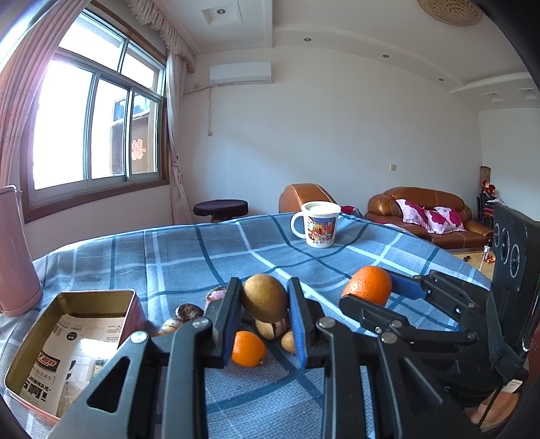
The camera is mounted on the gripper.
Question: i need the depth for the brown fruit located at (265, 301)
Answer: 10.1 cm

Question: How long would a straight line from the small orange located at (248, 348) to the spot at (439, 259) be?
Answer: 38.9 cm

Question: Could you work out the distance between the brown fruit located at (265, 301) and the blue checked cloth located at (189, 257)?
Answer: 34.0 cm

